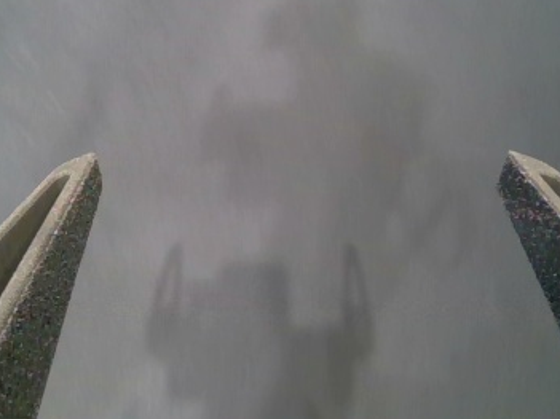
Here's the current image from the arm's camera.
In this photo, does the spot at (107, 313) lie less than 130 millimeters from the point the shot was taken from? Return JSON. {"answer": false}
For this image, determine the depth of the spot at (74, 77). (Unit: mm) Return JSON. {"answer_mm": 316}
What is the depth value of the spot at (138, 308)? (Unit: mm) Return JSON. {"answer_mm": 310}
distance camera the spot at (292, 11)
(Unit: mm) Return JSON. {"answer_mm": 332}
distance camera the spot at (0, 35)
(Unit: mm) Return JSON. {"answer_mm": 314}
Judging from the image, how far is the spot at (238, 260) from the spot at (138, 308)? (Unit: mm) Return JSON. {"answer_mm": 67}
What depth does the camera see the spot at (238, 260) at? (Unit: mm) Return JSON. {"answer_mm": 317}
